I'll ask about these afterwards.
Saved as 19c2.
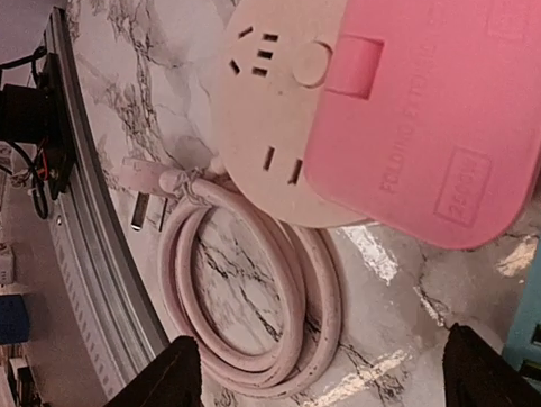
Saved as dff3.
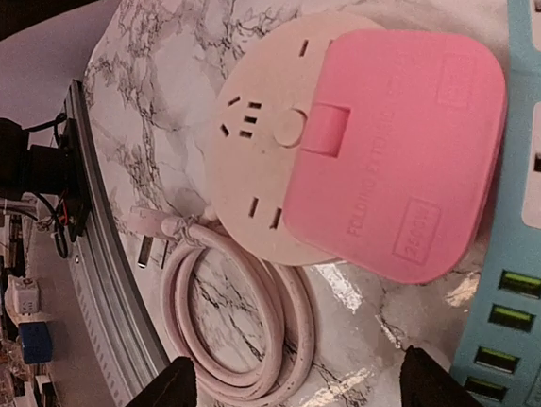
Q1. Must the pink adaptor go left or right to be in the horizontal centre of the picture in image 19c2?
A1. Left.

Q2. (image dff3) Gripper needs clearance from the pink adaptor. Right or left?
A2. Left.

